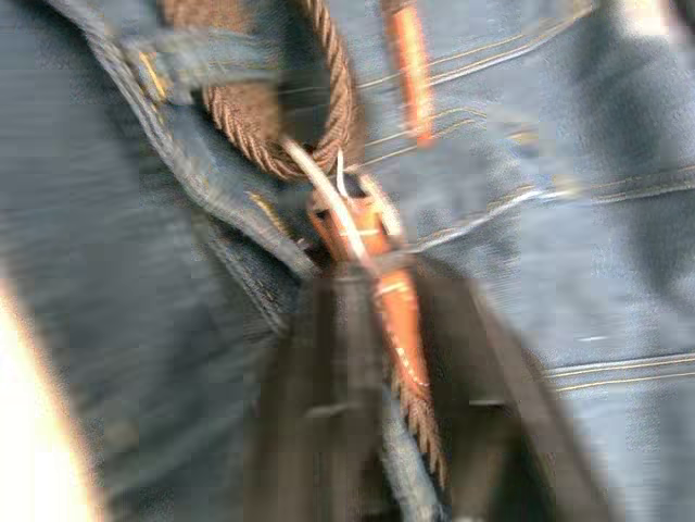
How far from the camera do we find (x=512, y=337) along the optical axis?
70 mm

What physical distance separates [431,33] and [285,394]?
0.172m

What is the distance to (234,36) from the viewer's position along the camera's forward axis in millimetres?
137

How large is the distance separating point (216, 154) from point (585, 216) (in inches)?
6.07

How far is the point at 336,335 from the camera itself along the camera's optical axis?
0.069 m

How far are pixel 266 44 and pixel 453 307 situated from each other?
0.375 ft

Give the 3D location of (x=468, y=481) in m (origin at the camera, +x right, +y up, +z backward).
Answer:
(0.019, -0.034, -0.065)

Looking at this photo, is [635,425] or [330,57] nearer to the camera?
[330,57]

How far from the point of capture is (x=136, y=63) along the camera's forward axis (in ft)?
0.396

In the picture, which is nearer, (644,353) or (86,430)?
(86,430)

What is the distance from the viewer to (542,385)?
6.3cm

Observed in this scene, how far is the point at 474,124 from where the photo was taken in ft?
0.555

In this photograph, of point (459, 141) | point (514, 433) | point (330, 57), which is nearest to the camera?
point (514, 433)

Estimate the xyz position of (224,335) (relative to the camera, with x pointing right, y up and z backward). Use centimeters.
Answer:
(-3.7, -2.4, -13.0)

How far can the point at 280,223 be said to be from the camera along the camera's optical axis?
11.6 centimetres

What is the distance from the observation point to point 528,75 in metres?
0.189

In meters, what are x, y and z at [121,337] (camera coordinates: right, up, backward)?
(-0.067, -0.024, -0.126)

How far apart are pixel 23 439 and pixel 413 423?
108mm

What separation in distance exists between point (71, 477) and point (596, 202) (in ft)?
0.713

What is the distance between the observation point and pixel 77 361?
0.123 m

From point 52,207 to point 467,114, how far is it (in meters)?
0.153

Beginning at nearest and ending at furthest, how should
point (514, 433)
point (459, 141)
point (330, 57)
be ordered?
1. point (514, 433)
2. point (330, 57)
3. point (459, 141)

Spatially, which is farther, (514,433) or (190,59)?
(190,59)
